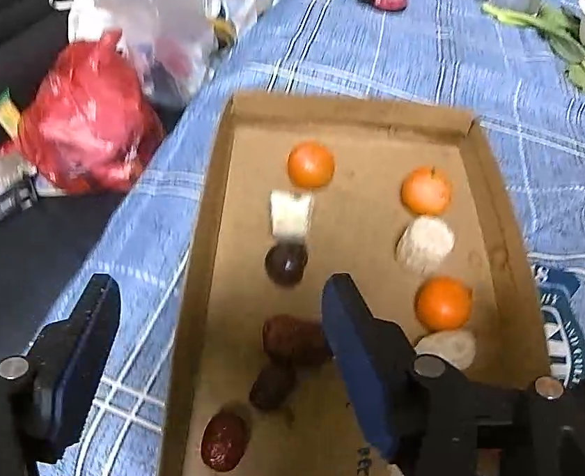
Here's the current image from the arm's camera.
In camera coordinates, the point at (329, 214) has a depth of 29.8 centimeters.
From the viewpoint of this photo, the point at (205, 388) is 22.6 centimeters away.
The scene depth at the point at (271, 73) is 37.4 centimeters.
